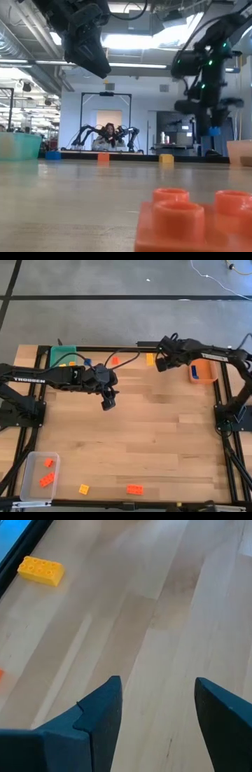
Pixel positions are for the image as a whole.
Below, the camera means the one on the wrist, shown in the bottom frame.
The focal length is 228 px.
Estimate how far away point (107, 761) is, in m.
0.080
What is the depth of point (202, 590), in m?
0.345
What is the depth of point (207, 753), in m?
0.257
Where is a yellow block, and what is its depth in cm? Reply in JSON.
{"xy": [40, 571], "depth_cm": 35.5}
